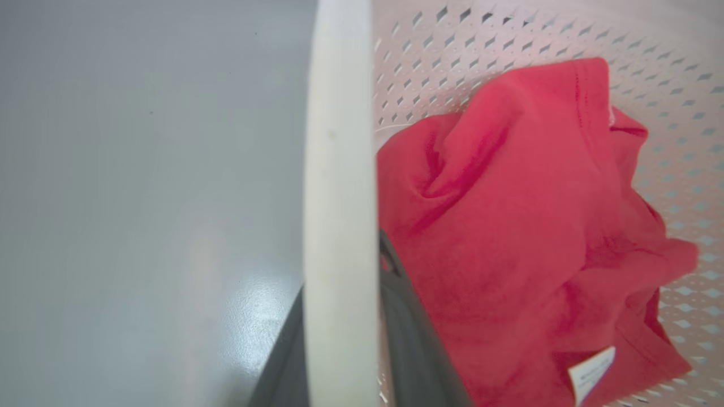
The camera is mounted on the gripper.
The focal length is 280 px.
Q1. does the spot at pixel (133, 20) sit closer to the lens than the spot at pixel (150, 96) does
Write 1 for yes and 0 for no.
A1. 0

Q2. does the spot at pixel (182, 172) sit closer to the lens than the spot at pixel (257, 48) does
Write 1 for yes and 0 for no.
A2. 1

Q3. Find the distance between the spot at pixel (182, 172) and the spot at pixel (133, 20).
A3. 27.6 centimeters

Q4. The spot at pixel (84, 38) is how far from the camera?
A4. That's 35.3 centimeters.

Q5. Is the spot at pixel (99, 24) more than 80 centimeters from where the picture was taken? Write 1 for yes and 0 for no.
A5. 0

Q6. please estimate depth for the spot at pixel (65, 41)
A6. Estimated at 34.8 centimeters.

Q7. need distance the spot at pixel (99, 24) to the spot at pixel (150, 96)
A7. That's roughly 21.8 centimeters.

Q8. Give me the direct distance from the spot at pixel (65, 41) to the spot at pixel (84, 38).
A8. Estimated: 2.5 centimeters.

